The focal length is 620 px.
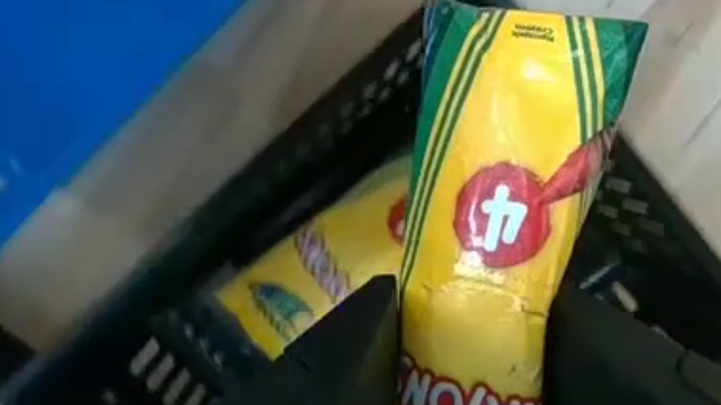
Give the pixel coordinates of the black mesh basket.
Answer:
[295, 154]

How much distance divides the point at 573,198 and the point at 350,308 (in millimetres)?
36

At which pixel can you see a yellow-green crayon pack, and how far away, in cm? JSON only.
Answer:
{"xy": [510, 259], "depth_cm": 8.8}

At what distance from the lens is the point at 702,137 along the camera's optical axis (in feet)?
0.580

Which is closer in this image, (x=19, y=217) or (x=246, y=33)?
(x=19, y=217)

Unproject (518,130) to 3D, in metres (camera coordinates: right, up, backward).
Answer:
(0.023, 0.011, -0.088)

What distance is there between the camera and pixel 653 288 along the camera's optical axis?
16.2 centimetres

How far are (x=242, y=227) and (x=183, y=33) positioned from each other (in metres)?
0.056

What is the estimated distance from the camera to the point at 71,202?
19.6cm

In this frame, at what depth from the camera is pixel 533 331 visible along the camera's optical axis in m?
0.089

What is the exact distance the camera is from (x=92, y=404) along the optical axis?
17.2 cm

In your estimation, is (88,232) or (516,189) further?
(88,232)

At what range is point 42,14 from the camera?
17.9 centimetres

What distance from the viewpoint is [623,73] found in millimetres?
89

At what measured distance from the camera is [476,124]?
0.297 feet

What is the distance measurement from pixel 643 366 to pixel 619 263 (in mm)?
108

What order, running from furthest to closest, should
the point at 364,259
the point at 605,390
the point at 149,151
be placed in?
the point at 149,151 → the point at 364,259 → the point at 605,390

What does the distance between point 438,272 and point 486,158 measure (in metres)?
0.018

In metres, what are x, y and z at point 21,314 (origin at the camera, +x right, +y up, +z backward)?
(-0.109, -0.036, -0.209)
